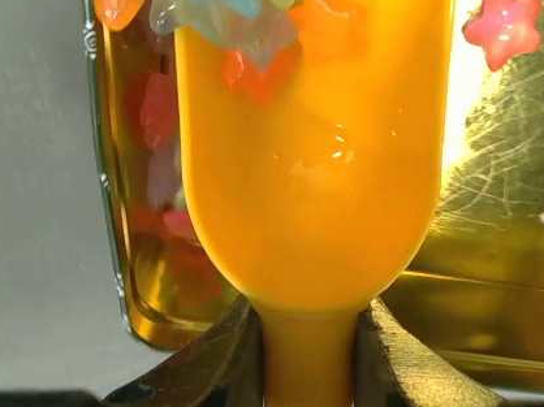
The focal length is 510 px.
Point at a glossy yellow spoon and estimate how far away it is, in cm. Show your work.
Pixel: (312, 186)
Opposite edges: (190, 208), (428, 222)
Size in pixels = √((428 − 190)² + (222 − 208)²) = 238 px
Physical size ≈ 5.4 cm
Depth = focal length × physical size / size in pixels = 510 × 5.4 / 238 = 11.6 cm
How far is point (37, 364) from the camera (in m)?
0.20
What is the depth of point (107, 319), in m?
0.20
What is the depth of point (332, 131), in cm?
11.1
